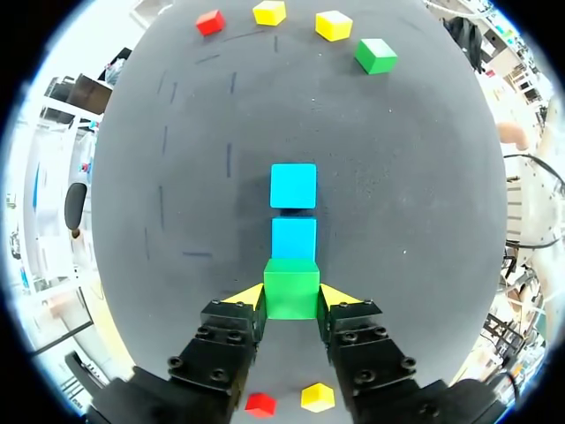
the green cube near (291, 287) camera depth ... 10cm
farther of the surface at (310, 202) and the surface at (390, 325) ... the surface at (390, 325)
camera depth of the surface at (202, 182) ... 16cm
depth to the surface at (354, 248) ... 15cm
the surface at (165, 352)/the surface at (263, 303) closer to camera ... the surface at (263, 303)
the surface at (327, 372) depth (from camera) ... 16cm
